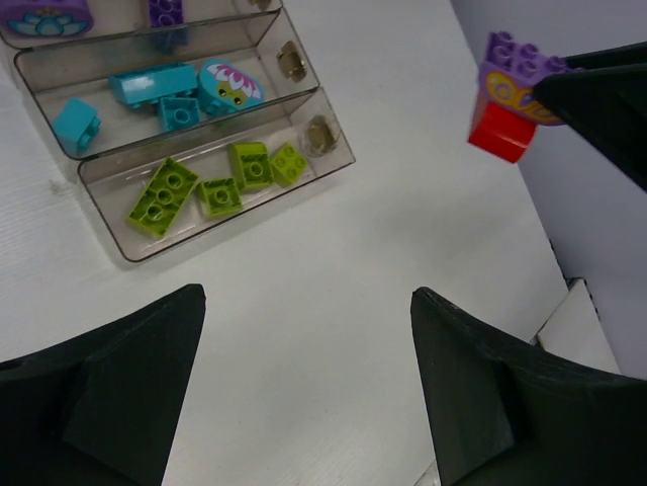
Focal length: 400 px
**Scrolling through this picture from its upper end, which of the lime green brick at (x=169, y=189) or the purple brick at (x=513, y=66) do you come across first?**
the purple brick

**Suppose the lime green brick at (x=169, y=189) gets towed away from the purple brick at (x=513, y=66). Which side of the lime green brick at (x=169, y=189) is at the front, left or right?**
left

**If this photo were printed on clear film and viewed from the front, would the purple brick at (x=513, y=66) be on the right or left of the lime green brick at (x=169, y=189)?**
right

**Compared with the purple brick at (x=513, y=66), does the lime green brick at (x=169, y=189) have more room between it and the photo's top edge?**
yes

